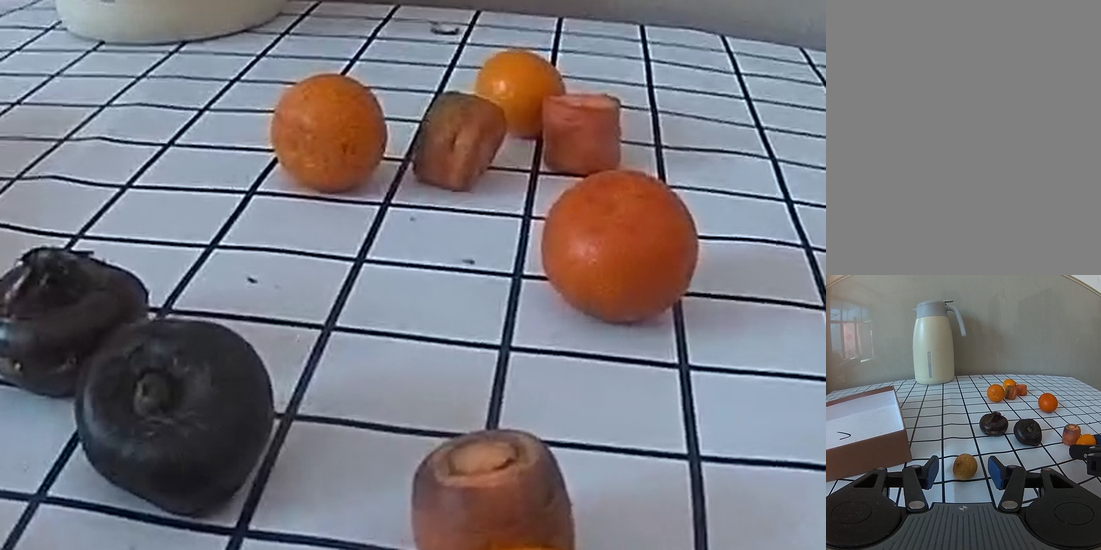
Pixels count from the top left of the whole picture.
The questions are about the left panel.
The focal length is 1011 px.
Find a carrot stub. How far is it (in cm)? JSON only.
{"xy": [493, 505], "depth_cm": 17.7}
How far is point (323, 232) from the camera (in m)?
0.320
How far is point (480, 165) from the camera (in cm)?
34.6
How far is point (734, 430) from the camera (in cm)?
24.6
